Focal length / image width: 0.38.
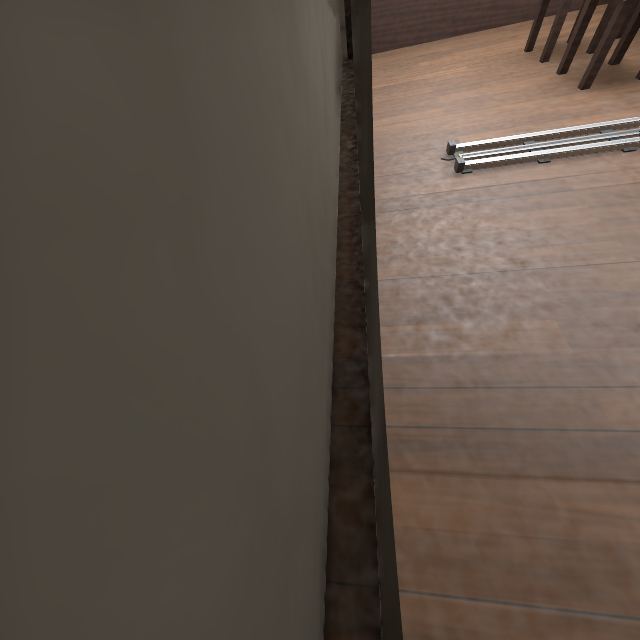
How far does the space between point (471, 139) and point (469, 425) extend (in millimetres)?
1923

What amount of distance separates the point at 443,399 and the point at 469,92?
270.3 cm

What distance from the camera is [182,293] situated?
0.677 ft

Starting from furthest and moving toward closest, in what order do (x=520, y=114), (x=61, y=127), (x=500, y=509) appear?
1. (x=520, y=114)
2. (x=500, y=509)
3. (x=61, y=127)

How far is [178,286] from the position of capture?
0.202 meters

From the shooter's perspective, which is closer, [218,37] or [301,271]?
[218,37]

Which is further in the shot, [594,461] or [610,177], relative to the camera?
[610,177]

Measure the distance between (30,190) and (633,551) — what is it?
1.180 metres

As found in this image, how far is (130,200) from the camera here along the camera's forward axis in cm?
16.4

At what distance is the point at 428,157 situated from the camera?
1.776 metres

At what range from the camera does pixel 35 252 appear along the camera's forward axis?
4.52 inches

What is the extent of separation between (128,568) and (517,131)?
2.568 m

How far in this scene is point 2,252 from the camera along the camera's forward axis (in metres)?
0.104

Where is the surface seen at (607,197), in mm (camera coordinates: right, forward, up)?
(1399, 1296, 596)

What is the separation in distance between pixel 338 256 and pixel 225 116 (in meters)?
1.116

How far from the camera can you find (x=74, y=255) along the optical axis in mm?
130

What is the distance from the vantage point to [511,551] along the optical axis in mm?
668

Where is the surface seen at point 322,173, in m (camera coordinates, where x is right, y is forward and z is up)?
(0.010, 1.035, 0.569)

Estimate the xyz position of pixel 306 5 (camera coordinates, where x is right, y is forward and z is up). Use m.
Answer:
(-0.043, 0.855, 1.010)

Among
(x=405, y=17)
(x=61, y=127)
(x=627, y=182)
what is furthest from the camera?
(x=405, y=17)

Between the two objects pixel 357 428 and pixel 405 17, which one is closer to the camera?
pixel 357 428

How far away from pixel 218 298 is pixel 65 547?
0.185 metres

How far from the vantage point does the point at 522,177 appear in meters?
1.491
